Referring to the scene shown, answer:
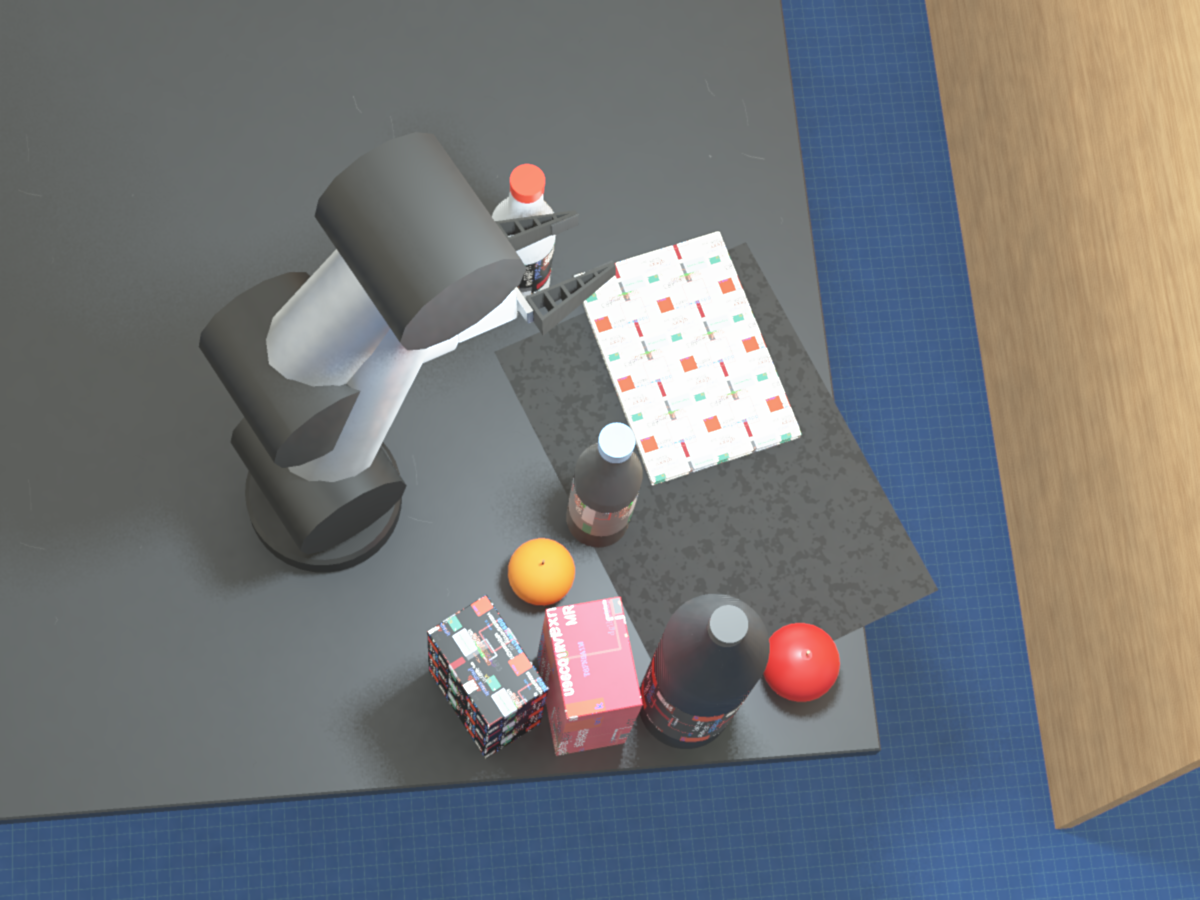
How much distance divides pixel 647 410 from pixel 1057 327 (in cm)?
68.7

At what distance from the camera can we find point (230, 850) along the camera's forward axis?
2489 millimetres

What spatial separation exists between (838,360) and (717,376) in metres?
0.79

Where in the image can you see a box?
[486,676]

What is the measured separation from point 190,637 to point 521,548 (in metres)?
0.31

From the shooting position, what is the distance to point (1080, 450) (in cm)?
238.2

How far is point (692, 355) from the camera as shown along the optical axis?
199.5 centimetres

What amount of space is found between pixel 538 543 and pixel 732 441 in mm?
223

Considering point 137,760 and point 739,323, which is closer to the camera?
point 137,760

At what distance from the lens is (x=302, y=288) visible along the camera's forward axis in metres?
1.60

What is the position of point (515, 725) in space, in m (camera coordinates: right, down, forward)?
(-0.074, 0.241, 1.799)

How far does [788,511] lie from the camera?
196.3 centimetres

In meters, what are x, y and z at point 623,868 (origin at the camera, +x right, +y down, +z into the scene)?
(0.029, 0.512, 2.516)

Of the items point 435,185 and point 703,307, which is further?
point 703,307

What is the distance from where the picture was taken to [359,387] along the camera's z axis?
1631 mm

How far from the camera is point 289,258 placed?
2.01 m

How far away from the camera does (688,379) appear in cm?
198.7

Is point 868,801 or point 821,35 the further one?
point 821,35
